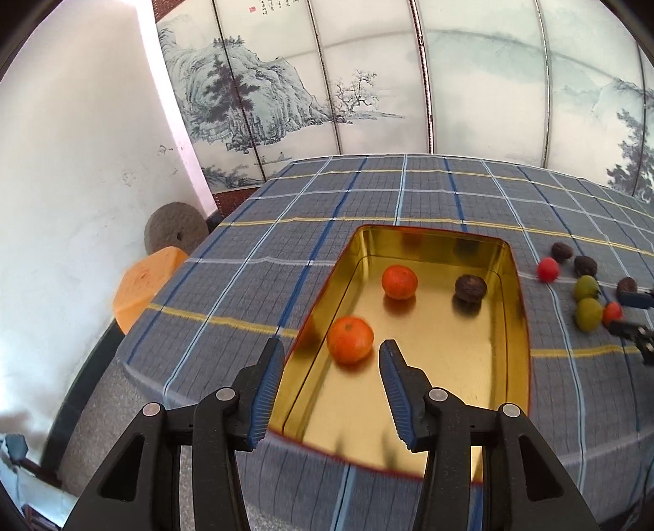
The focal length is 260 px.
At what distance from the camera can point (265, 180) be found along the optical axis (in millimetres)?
1473

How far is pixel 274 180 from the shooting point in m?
0.627

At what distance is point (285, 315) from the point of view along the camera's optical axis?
10.90 inches

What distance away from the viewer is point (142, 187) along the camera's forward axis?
4.042 ft

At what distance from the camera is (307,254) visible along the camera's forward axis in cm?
35.5

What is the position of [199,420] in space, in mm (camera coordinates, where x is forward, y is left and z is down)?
(59, 38, 45)

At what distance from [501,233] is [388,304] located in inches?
8.55

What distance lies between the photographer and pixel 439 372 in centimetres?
19.2

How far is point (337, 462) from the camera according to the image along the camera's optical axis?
151 millimetres

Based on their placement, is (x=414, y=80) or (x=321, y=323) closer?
(x=321, y=323)

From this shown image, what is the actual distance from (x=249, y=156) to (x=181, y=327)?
1.345 meters

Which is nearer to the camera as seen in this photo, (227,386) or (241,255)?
(227,386)

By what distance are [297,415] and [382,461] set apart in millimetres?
80

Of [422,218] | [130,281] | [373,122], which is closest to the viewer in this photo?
[422,218]

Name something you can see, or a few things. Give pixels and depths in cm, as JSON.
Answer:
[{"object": "red toffee tin", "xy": [521, 330], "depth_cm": 15.9}, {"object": "millstone", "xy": [174, 228], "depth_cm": 140.4}, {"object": "orange stool", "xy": [145, 283], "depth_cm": 68.9}, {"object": "painted screen", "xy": [412, 100], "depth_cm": 79.8}, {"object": "dark passion fruit", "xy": [470, 289], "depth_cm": 22.6}]

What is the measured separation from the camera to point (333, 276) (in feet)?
0.795

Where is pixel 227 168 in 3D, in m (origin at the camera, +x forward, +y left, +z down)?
(1.483, 0.638, -0.630)

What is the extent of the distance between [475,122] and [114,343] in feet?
6.970
